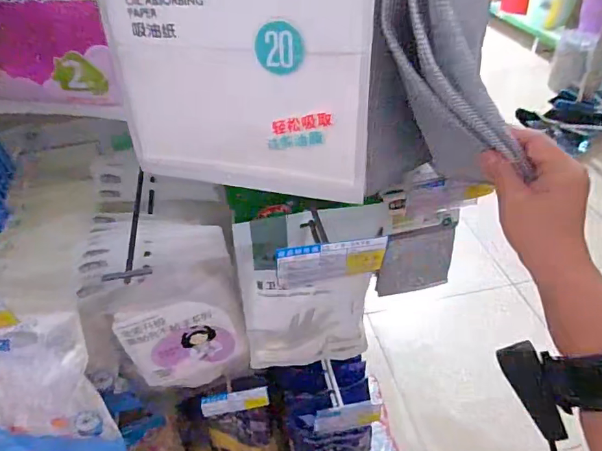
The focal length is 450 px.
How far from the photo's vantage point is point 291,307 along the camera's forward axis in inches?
20.59

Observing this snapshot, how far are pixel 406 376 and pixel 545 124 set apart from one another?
181.8 centimetres

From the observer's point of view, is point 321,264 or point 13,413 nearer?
point 321,264

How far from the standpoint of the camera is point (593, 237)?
234.2cm

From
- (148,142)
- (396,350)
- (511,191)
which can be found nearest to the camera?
(511,191)

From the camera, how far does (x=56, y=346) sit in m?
0.48

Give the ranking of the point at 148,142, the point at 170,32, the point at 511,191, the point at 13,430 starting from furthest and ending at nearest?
the point at 13,430 > the point at 148,142 > the point at 511,191 > the point at 170,32

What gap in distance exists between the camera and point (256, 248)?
0.47 meters

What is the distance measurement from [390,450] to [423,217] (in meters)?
0.70

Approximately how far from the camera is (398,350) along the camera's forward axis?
4.984 feet

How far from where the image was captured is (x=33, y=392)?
1.659 feet

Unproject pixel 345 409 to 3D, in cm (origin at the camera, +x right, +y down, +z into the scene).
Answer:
(6.3, 26.2, 64.4)

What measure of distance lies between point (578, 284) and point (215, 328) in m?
0.37

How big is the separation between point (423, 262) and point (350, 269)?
0.21 metres

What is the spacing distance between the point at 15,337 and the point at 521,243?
1.646ft

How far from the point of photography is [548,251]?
358mm

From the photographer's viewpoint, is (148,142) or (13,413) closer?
(148,142)

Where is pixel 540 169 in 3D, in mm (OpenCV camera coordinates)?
(184, -43, 353)

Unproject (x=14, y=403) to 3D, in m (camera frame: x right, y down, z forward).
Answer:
(-0.338, 0.210, 0.515)

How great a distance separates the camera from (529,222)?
36.3cm

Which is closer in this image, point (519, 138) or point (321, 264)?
point (519, 138)

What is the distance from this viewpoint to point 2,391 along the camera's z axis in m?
0.51

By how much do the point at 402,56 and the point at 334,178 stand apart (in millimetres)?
110
